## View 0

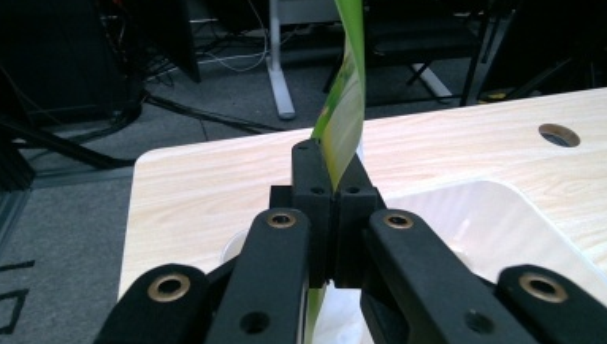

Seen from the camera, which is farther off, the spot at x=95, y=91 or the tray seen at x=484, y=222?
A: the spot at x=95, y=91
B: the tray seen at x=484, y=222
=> A
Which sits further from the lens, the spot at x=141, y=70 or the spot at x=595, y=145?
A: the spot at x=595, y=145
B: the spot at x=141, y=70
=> B
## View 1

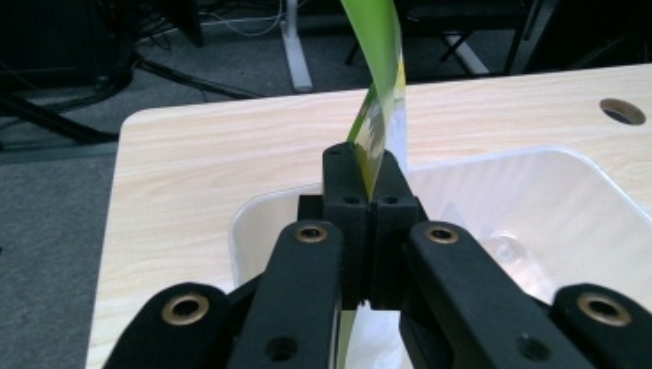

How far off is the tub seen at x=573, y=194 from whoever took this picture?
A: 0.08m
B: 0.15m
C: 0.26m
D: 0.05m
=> C
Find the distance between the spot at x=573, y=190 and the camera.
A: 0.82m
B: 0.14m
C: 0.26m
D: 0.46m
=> C
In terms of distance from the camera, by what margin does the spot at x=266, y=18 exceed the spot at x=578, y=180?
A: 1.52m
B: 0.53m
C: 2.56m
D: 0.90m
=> A
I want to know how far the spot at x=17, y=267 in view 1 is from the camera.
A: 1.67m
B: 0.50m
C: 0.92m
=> C
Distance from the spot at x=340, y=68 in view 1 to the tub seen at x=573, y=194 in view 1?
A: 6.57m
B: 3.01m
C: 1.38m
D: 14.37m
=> C
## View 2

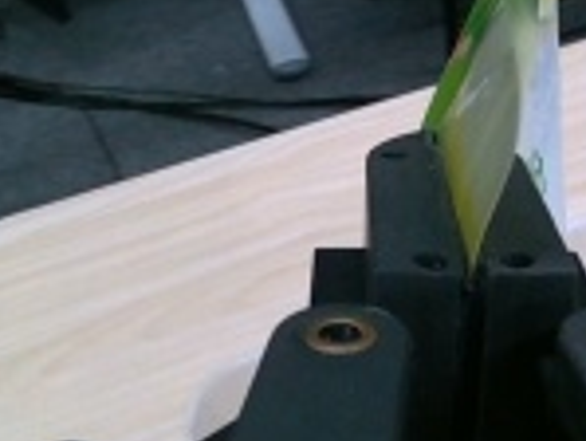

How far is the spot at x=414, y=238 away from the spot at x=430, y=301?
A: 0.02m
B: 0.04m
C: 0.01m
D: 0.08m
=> C
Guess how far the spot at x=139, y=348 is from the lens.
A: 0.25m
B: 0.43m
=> B
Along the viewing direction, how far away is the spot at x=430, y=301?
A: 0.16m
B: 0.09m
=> B
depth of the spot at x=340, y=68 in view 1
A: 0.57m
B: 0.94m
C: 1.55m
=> C
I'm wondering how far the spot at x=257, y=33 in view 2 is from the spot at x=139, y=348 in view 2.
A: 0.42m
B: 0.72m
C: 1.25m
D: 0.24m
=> C
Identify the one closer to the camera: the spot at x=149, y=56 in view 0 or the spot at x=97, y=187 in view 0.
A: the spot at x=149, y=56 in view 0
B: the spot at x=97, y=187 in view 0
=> B
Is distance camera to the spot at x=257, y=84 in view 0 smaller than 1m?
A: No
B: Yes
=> A
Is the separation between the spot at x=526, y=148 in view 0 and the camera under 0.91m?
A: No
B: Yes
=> B
